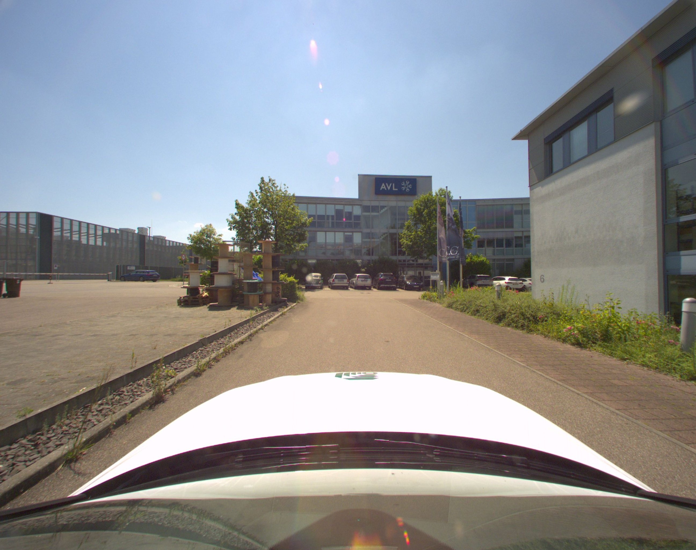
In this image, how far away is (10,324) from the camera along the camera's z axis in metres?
6.79

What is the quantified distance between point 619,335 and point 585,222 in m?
7.85

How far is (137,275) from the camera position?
3196cm

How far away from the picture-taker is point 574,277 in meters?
11.1

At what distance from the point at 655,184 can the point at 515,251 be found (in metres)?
29.2

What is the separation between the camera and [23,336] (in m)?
5.50

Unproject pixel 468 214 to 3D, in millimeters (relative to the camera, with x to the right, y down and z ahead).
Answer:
(15676, -7890, 35340)

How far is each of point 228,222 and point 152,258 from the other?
147 ft

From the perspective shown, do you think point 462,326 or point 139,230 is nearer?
point 462,326

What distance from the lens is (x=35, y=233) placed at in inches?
1375

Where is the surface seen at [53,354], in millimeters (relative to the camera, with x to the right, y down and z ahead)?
(-4994, 1332, 4349)

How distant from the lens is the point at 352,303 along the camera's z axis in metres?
13.5

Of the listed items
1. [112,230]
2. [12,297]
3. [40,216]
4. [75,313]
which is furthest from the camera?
[112,230]

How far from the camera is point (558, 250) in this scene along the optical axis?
1196 centimetres

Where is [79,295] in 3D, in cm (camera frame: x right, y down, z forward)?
(-1523, 119, 1453)

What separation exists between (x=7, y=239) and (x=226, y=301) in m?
47.2

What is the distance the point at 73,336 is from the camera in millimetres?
5573

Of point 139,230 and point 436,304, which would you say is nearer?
point 436,304

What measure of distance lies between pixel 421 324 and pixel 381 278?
16940 millimetres

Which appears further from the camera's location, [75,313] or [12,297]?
[12,297]

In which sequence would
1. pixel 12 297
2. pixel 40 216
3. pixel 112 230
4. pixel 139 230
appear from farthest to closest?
pixel 139 230 → pixel 112 230 → pixel 40 216 → pixel 12 297

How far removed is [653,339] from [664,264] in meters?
5.02

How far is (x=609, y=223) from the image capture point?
9.57m
